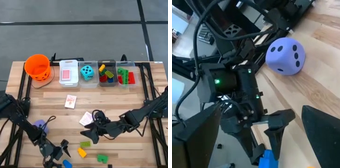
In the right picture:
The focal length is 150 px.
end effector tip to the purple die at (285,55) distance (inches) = 11.9
